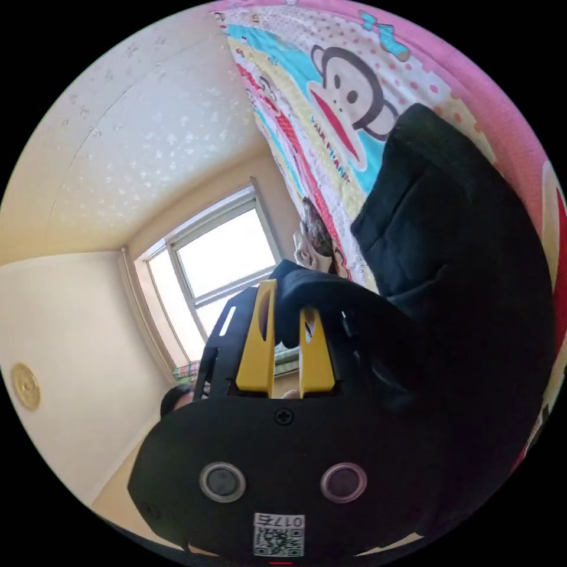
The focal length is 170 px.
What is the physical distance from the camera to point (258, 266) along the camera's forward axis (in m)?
1.78

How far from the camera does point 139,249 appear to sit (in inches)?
65.20

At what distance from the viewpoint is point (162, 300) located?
203.4 cm

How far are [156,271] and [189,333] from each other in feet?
3.34

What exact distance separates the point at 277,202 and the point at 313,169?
43.13 inches

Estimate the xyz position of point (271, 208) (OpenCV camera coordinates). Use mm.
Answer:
(-88, -743, 1392)

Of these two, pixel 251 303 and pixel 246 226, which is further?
pixel 246 226

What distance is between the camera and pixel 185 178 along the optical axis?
119.3 centimetres

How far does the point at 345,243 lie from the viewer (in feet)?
1.29

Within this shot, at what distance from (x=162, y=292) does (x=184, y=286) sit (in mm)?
512

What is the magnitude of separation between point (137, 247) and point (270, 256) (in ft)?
5.92

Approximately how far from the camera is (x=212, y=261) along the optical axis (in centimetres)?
182.9

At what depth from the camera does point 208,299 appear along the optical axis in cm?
189.0

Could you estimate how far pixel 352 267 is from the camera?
0.41 m

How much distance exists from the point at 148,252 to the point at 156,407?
2.09m

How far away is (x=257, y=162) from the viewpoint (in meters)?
1.32

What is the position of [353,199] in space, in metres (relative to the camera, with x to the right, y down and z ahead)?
(0.131, -0.163, 0.257)

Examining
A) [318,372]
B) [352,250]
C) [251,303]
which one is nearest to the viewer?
[318,372]

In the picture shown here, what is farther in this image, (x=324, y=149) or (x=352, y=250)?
(x=352, y=250)

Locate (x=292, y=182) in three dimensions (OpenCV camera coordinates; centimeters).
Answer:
(6.3, -61.5, 83.3)

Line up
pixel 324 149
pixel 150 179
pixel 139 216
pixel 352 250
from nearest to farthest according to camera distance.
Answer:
pixel 324 149 → pixel 352 250 → pixel 150 179 → pixel 139 216

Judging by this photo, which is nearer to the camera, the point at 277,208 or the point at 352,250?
the point at 352,250

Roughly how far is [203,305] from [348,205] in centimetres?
198.8
